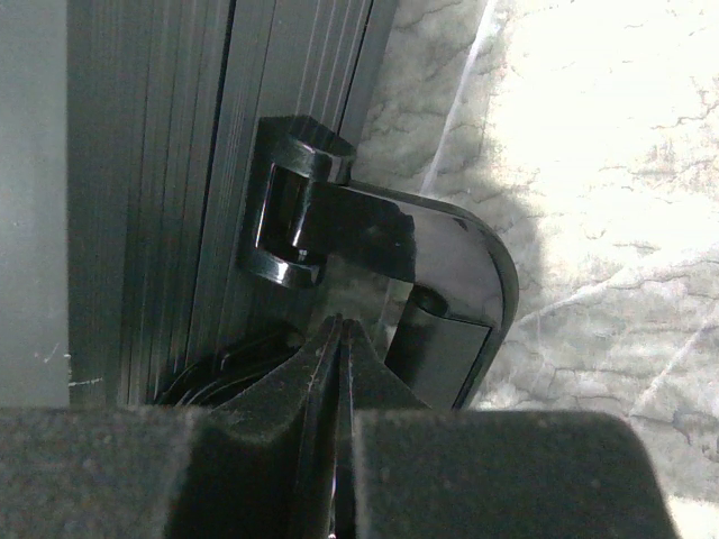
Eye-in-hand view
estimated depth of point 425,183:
0.140 metres
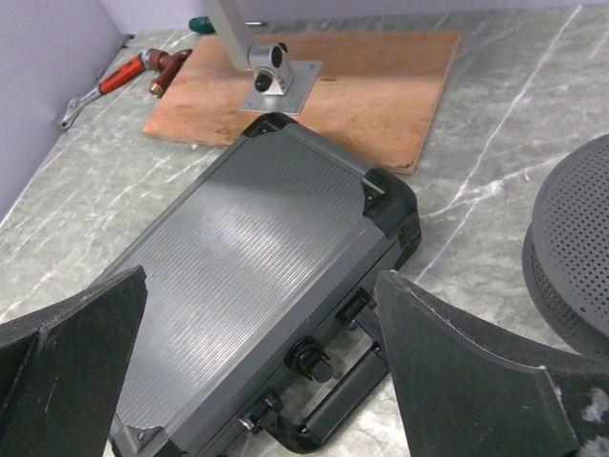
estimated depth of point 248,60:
0.545 metres
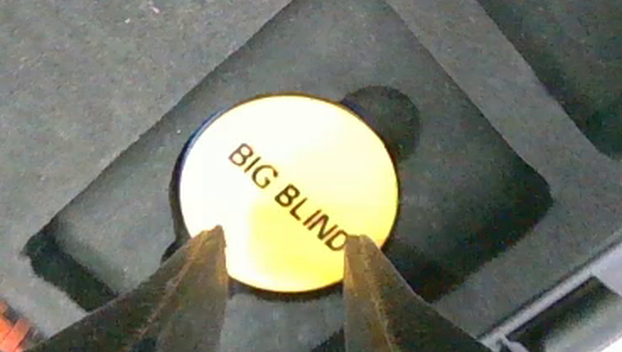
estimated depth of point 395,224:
0.165 metres
